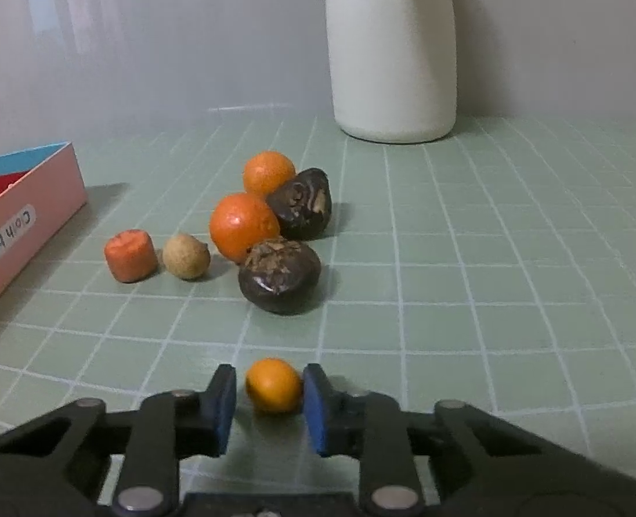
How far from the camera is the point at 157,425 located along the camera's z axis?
0.076 m

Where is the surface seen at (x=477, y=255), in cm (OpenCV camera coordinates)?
(9.4, -0.2, 24.2)

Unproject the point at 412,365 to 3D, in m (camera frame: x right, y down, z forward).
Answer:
(0.041, 0.045, 0.178)

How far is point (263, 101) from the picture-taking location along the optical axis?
1.706 feet

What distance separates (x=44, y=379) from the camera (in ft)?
0.572

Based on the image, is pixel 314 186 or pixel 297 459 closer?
pixel 297 459

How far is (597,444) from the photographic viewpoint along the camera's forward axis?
0.131 metres

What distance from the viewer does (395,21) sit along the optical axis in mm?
334

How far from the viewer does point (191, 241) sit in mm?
229

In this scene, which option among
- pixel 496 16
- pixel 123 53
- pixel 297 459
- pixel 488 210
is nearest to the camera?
pixel 297 459

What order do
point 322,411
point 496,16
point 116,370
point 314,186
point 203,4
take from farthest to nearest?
point 203,4
point 496,16
point 314,186
point 116,370
point 322,411

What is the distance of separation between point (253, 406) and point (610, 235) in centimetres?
25.9

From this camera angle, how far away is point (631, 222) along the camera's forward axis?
0.265m

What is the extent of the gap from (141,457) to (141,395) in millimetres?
116

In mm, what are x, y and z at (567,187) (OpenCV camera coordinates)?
(212, -60, 316)

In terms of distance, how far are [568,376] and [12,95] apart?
79.0 centimetres

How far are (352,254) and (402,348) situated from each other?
3.16 inches

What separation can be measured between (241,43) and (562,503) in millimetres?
543

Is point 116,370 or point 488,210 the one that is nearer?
point 116,370

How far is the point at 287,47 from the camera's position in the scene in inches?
18.91

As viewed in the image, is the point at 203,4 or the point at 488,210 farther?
the point at 203,4

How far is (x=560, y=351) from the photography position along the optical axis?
0.570 feet

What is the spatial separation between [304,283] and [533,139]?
351 mm
